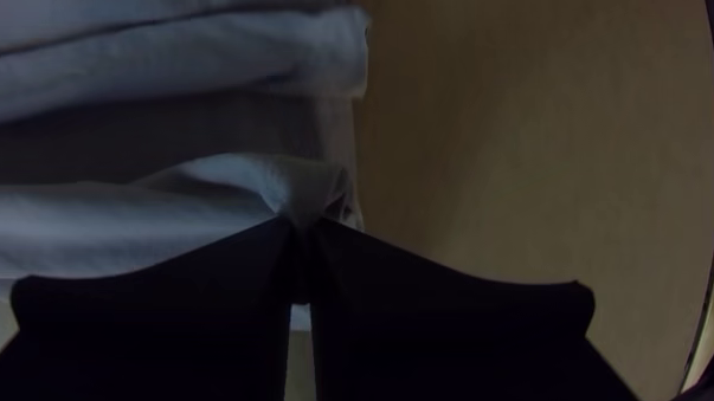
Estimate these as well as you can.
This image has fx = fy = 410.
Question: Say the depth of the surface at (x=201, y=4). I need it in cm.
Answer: Roughly 17.0 cm.

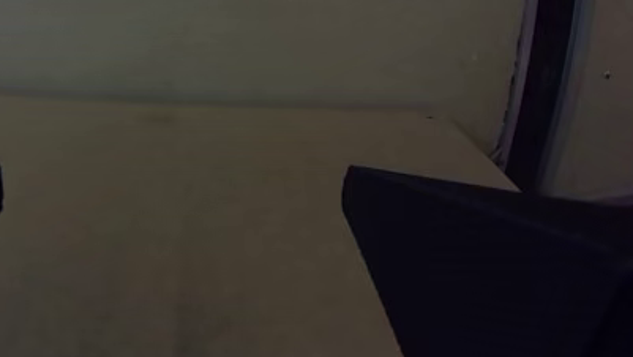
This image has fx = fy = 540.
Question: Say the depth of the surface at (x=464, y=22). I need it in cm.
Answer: Roughly 59.3 cm.

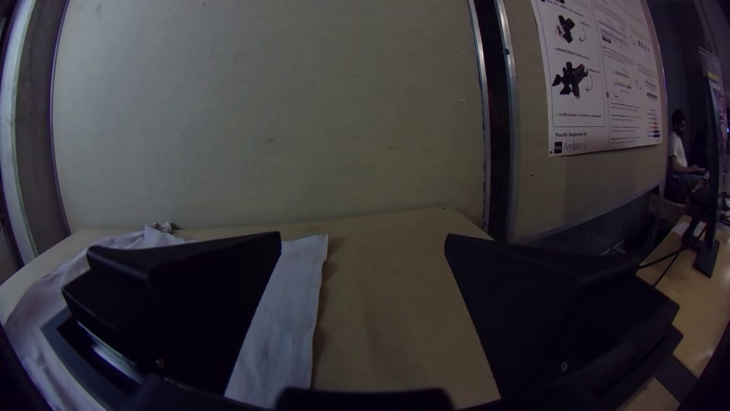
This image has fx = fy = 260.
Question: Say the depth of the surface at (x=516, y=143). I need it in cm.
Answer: Roughly 57.3 cm.

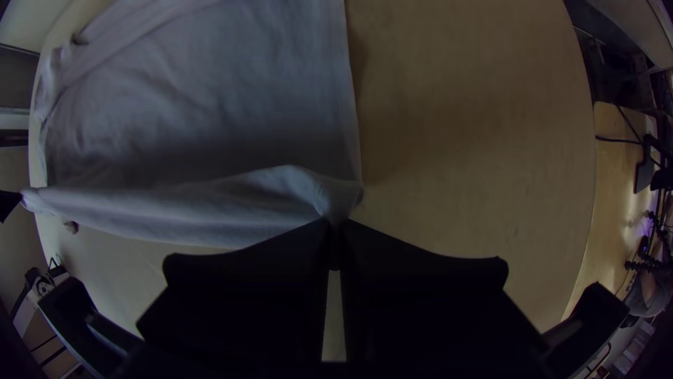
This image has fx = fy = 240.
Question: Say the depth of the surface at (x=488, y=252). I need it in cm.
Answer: Roughly 16.9 cm.

